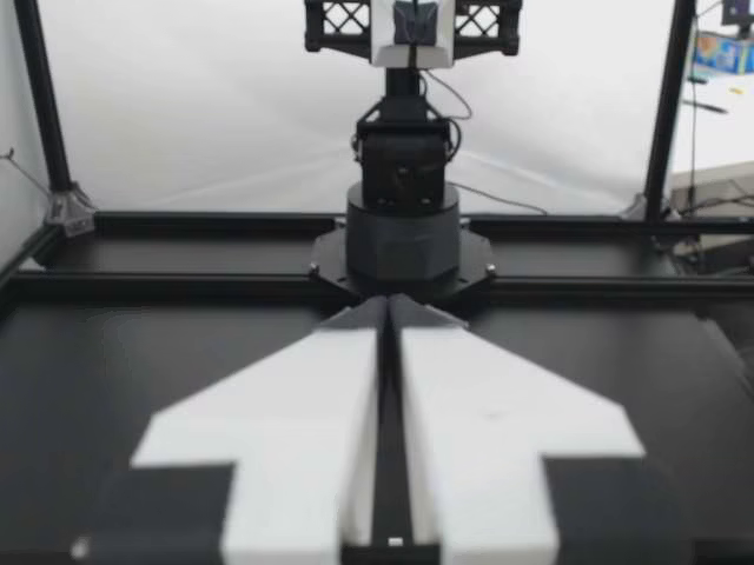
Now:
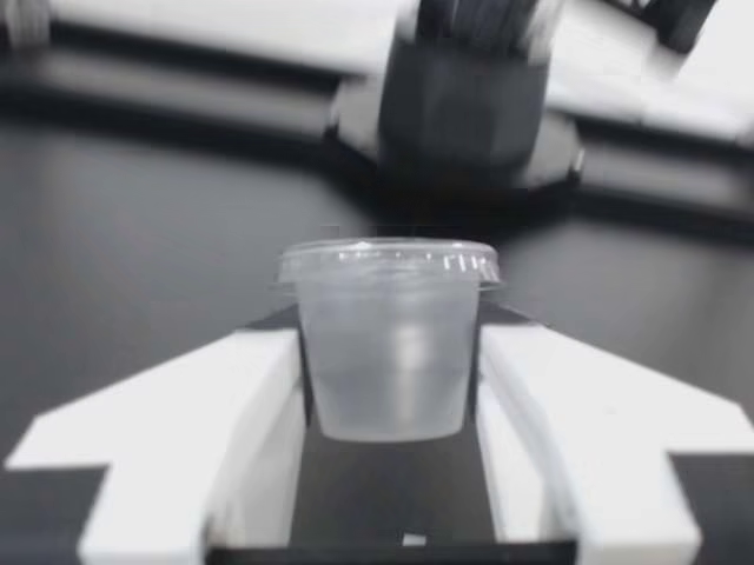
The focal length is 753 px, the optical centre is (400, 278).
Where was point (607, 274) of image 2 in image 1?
[517, 347]
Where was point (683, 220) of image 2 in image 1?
[575, 293]
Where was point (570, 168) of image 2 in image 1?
[487, 269]
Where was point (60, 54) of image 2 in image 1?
[106, 238]
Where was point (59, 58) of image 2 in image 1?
[106, 241]
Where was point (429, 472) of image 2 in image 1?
[404, 501]
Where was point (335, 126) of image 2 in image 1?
[316, 268]
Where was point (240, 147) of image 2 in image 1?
[253, 294]
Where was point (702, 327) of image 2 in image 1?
[581, 376]
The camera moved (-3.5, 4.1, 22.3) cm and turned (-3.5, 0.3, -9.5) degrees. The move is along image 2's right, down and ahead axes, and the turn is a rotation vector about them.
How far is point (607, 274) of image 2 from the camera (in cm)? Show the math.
Match in image 1: (517, 347)
Lens distortion: small
With the camera's turn undone = (517, 347) rotated by (3.5, -0.3, 9.5) degrees = (503, 319)
Parallax in x = 503 - 607 = -104 px
Pixels from centre = 503 - 400 = 103 px
Depth = (focal length * move right - pixels from centre * move ahead) / parallax = (753 * (-3.5) - 103 * 22.3) / (-104) = (-2635.5 - 2296.9) / (-104) = -4932.4 / (-104) = 47.4 cm
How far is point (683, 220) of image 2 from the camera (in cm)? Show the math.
Match in image 1: (575, 293)
Lens distortion: small
With the camera's turn undone = (575, 293) rotated by (3.5, -0.3, 9.5) degrees = (570, 276)
Parallax in x = 570 - 683 = -113 px
Pixels from centre = 570 - 400 = 170 px
Depth = (focal length * move right - pixels from centre * move ahead) / parallax = (753 * (-3.5) - 170 * 22.3) / (-113) = (-2635.5 - 3791) / (-113) = -6426.5 / (-113) = 56.9 cm
